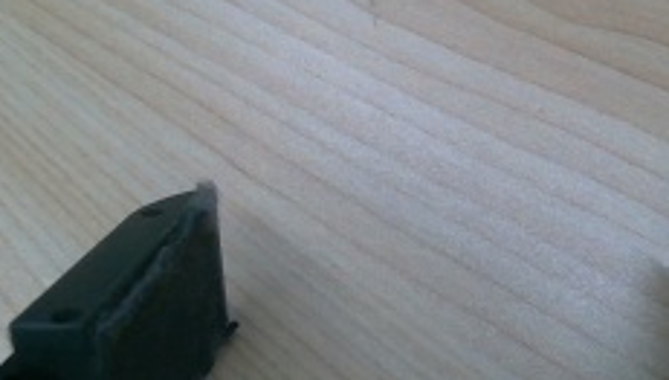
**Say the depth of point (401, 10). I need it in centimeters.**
15.9 centimeters.

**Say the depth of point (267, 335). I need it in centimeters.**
12.9 centimeters.

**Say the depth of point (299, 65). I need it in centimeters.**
15.5 centimeters.

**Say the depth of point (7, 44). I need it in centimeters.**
16.6 centimeters.

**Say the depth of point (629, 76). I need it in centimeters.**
14.4 centimeters.

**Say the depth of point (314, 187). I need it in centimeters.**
14.1 centimeters.

